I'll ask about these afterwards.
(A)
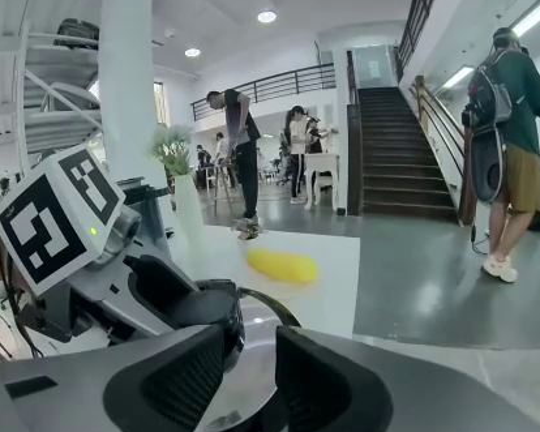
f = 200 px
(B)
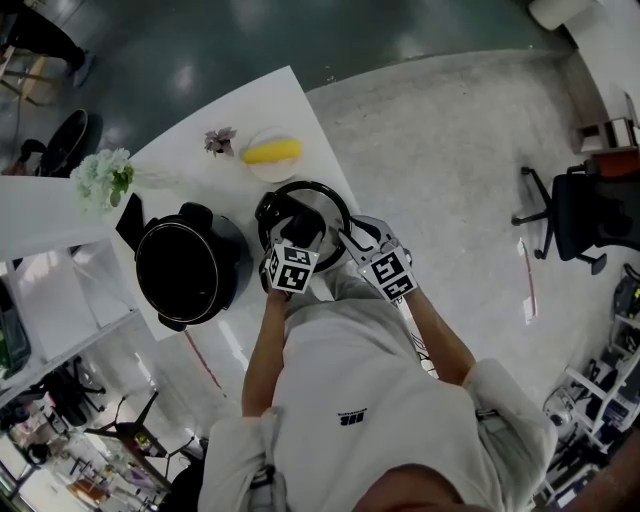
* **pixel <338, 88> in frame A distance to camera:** 206 cm
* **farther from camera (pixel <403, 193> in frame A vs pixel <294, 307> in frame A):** pixel <403, 193> in frame A
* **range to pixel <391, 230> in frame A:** 188 cm
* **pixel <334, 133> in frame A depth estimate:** 241 cm
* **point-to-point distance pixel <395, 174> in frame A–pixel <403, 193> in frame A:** 40 cm
